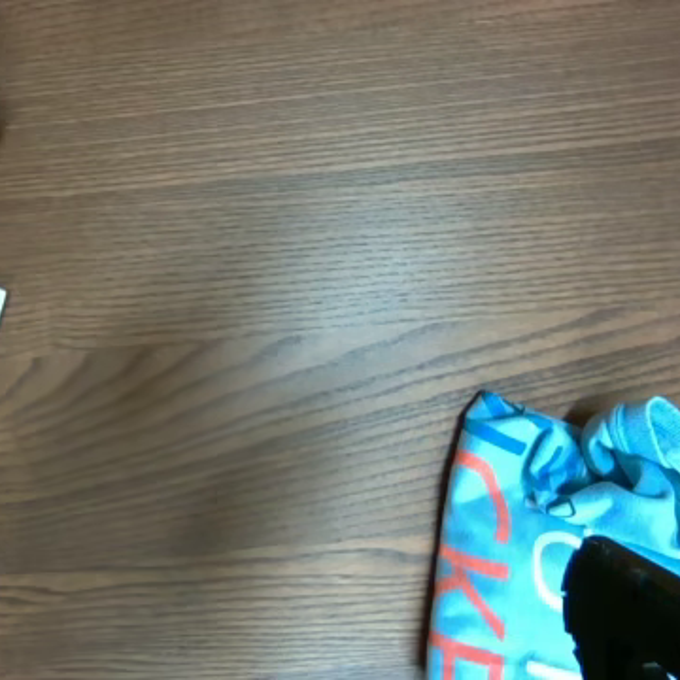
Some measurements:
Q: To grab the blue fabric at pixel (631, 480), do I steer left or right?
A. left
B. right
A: B.
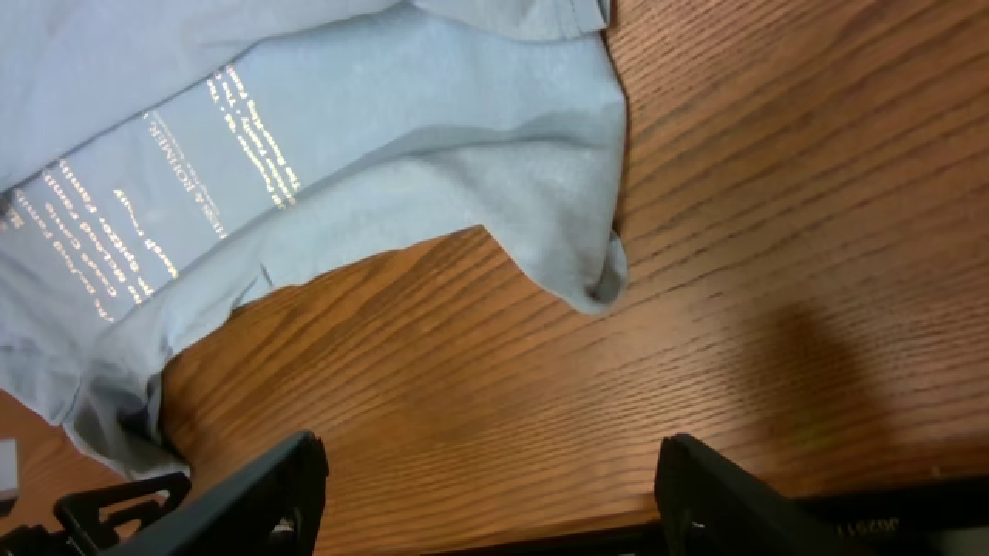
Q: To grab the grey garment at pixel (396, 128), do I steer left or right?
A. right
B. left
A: B.
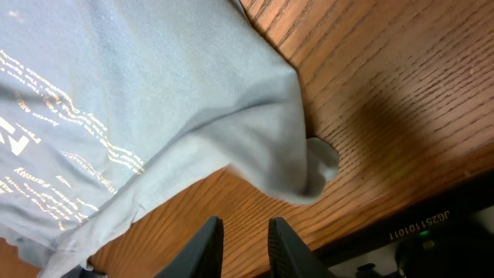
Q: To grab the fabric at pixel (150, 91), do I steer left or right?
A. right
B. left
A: B.
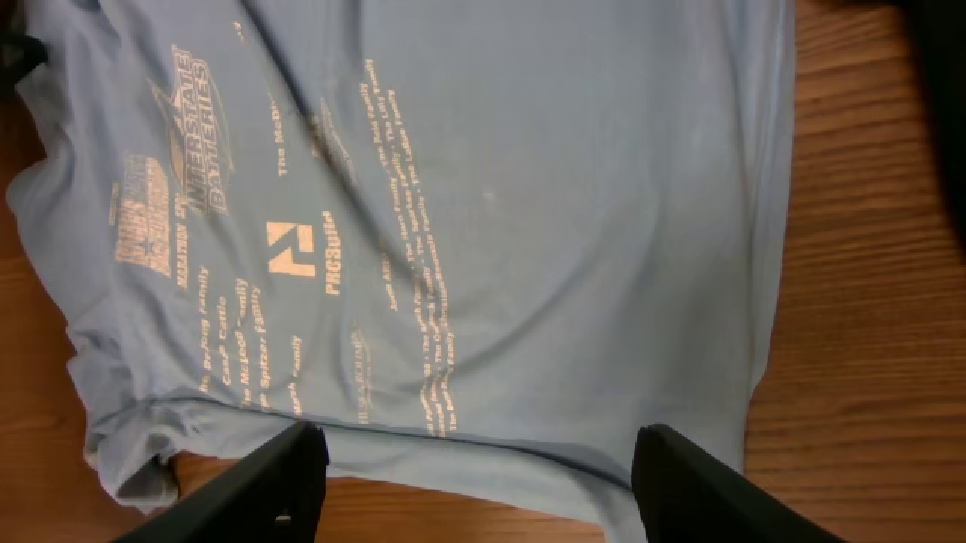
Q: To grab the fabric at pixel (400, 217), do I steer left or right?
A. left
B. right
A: A.
